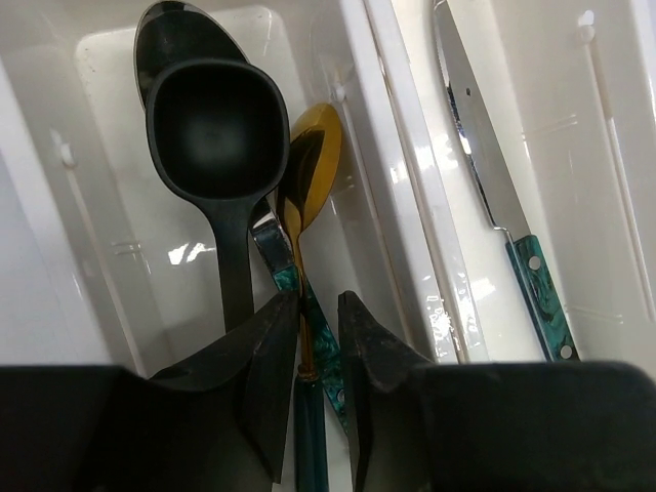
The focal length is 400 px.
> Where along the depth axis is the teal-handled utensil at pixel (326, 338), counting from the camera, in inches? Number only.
6
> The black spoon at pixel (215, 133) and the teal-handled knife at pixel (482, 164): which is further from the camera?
teal-handled knife
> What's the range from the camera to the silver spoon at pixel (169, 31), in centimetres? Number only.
13
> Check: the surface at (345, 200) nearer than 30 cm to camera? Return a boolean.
true
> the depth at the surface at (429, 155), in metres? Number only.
0.11
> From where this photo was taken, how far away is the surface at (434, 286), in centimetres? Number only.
12
